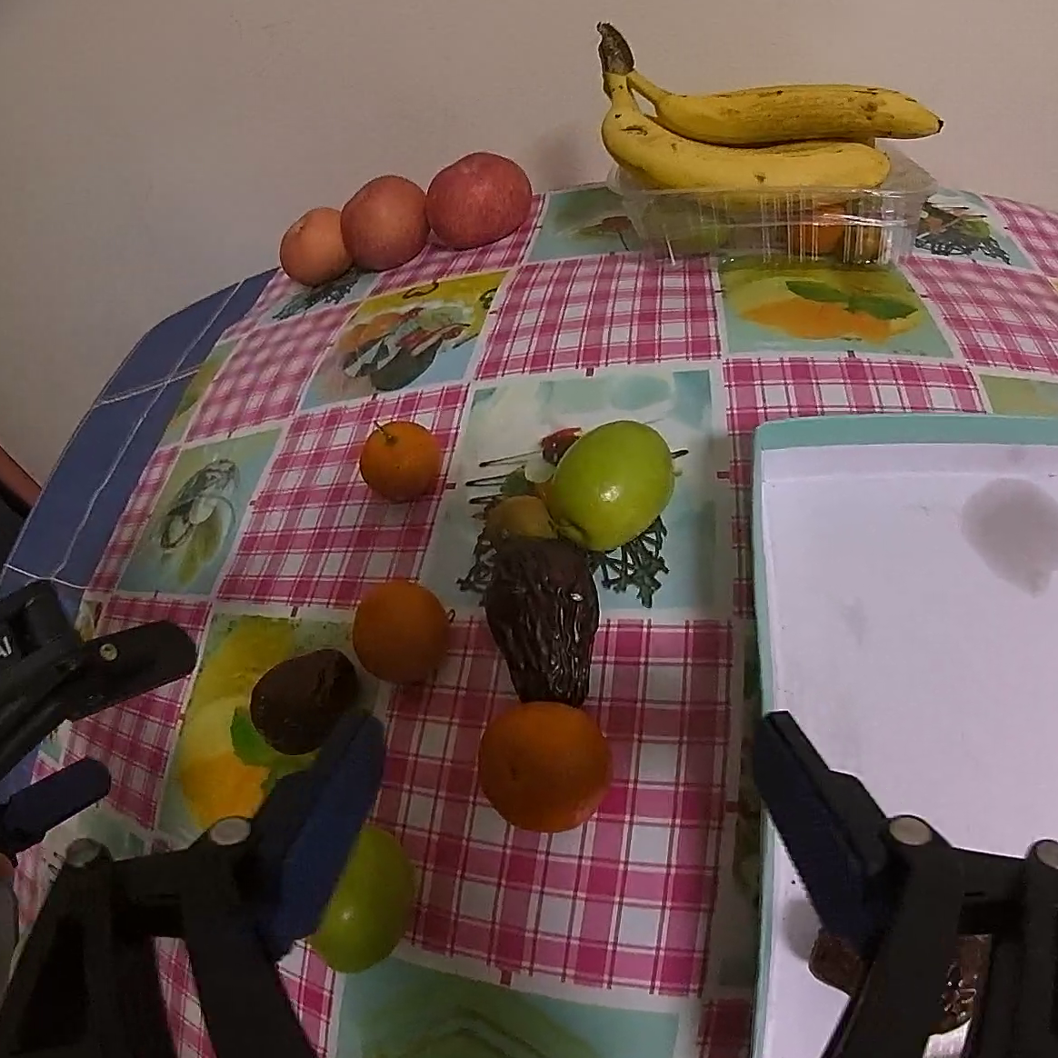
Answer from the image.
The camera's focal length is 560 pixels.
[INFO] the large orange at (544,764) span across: 4 centimeters
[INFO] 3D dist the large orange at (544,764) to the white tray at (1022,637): 17 centimeters
